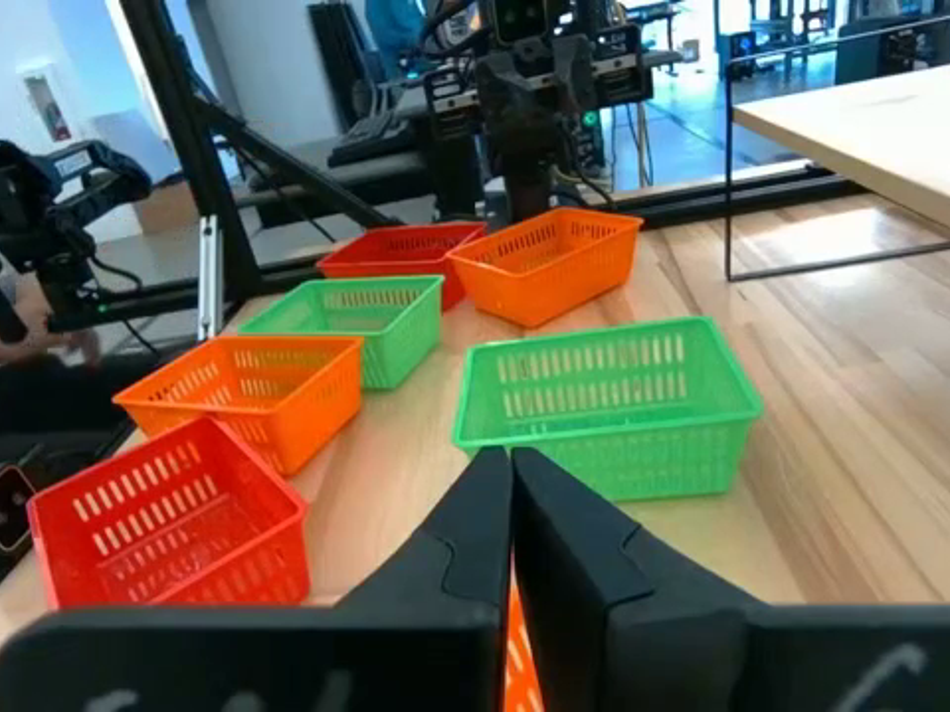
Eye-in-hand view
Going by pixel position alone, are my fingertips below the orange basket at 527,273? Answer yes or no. Yes
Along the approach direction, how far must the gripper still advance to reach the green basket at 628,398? Approx. 276 mm
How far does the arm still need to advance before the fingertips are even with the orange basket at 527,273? Approx. 412 mm
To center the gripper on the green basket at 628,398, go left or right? Right
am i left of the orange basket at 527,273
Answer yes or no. Yes
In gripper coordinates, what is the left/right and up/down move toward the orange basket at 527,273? Right: 43 mm, down: 61 mm
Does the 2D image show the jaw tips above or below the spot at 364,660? Above
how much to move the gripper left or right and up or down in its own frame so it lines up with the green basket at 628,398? Right: 95 mm, down: 109 mm
